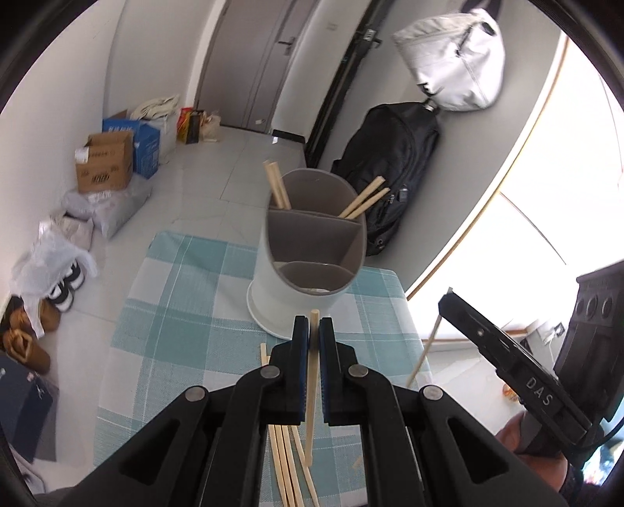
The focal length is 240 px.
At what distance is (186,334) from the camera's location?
24.9 centimetres

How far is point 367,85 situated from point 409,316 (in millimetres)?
1117

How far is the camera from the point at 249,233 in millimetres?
1057

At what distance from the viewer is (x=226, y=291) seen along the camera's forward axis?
12.35 inches

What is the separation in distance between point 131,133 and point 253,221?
764 mm

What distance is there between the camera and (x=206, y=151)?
149.2cm

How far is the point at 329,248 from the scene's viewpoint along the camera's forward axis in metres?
0.273

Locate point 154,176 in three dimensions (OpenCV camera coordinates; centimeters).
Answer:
(-90.3, -51.8, 110.0)

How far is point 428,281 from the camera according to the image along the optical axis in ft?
1.686

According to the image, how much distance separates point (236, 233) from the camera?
1029 millimetres

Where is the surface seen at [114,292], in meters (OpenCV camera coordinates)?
(-0.671, 0.087, 0.615)

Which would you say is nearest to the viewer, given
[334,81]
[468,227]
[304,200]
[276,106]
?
[304,200]

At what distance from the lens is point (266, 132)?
218.2 centimetres

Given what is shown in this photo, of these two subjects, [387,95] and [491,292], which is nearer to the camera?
[491,292]

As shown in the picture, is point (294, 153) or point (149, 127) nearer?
point (149, 127)

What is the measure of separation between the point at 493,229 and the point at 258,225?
96.5 centimetres

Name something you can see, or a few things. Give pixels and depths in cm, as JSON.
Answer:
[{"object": "holder", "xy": [312, 249], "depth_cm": 27.0}, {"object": "desk", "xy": [175, 312], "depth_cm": 26.2}]

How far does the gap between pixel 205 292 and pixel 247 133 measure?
7.372 ft
